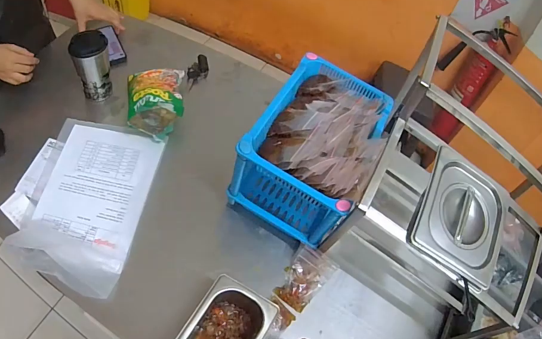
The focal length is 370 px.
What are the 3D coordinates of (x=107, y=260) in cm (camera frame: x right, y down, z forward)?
(-28.2, 15.8, 57.8)

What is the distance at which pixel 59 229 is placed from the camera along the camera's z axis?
59.5 centimetres

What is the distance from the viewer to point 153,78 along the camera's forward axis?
29.95 inches

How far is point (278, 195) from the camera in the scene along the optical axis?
29.16 inches

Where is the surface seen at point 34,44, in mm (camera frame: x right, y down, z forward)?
(-599, -356, 788)

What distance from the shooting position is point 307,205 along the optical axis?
740mm

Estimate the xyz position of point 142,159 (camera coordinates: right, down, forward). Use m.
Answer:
(-0.263, -0.023, 0.725)

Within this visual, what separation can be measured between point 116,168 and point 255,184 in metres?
0.29

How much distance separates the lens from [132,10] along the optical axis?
6.700 ft

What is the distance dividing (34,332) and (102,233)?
2.910 ft

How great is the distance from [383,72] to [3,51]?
5.230ft

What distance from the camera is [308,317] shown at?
2.088 feet

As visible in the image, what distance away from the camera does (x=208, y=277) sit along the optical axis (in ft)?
2.08

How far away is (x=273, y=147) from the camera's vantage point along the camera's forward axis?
614mm

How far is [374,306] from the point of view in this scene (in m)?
0.68
